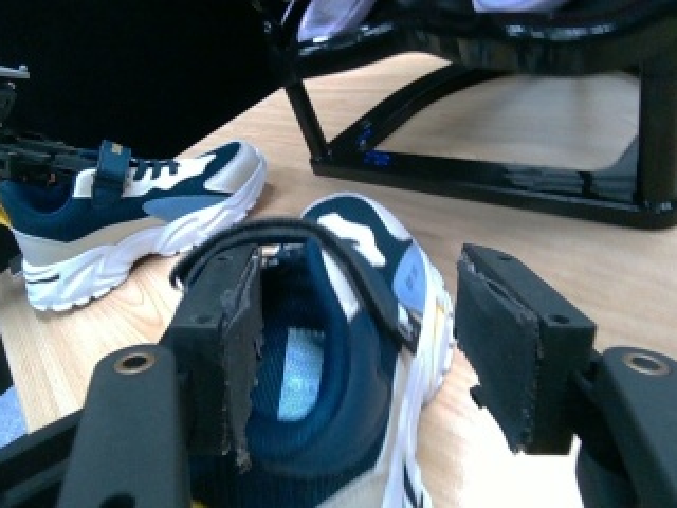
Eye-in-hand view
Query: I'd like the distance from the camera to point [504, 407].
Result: 8.4 cm
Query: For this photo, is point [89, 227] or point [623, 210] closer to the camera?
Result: point [623, 210]
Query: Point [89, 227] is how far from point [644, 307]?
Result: 35.1 cm
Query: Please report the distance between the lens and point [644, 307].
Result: 19.8 cm
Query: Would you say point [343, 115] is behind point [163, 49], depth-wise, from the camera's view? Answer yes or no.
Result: no
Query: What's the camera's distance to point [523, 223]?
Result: 26.3 cm
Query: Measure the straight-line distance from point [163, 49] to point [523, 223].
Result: 113.9 cm
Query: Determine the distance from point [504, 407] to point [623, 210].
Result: 19.0 cm
